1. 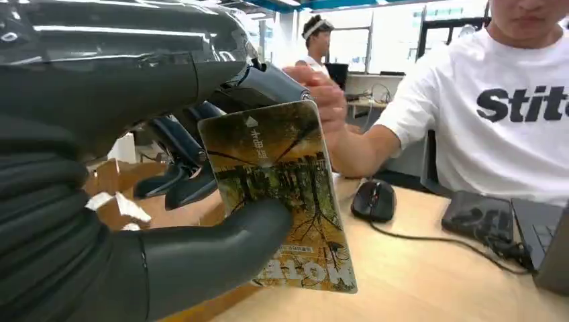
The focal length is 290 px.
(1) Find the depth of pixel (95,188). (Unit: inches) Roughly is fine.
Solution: 14 inches
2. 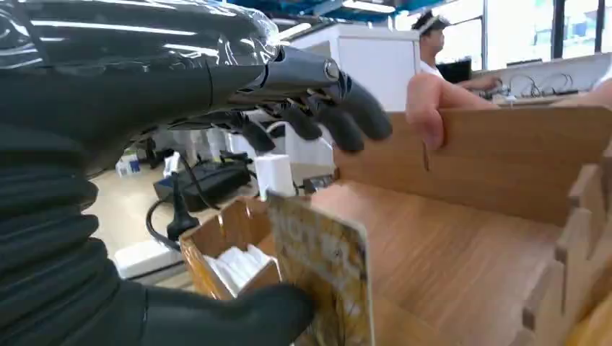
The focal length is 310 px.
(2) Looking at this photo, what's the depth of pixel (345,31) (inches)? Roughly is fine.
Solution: 17 inches
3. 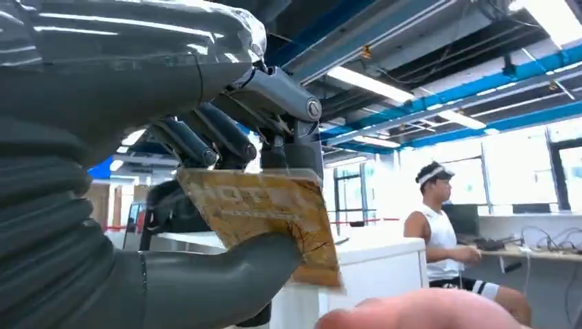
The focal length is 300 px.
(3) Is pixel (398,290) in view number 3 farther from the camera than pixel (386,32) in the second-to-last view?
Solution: nope
